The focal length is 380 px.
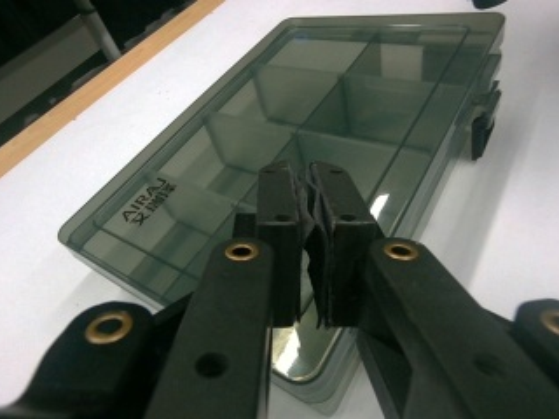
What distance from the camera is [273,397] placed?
0.14 meters

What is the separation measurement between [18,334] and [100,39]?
5.734ft

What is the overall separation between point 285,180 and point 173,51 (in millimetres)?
337

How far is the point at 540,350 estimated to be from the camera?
0.06 m

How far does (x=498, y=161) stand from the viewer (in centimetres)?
19.5

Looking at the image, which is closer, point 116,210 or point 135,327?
point 135,327

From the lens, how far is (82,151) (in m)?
0.30

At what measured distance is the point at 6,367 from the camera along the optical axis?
0.600 feet

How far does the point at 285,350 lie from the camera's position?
0.10 metres

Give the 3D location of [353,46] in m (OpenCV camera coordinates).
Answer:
(0.044, -0.097, 0.224)

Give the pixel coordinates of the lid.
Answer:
[296, 131]

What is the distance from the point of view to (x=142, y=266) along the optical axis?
149 millimetres

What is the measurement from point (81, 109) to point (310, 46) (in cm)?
27.4

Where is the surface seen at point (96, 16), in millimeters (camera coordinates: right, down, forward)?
(-765, -810, 1569)

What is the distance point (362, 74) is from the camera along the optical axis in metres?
0.21

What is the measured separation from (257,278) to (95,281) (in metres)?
0.17

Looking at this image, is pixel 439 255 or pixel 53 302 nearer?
pixel 439 255

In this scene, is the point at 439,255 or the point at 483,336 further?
the point at 439,255
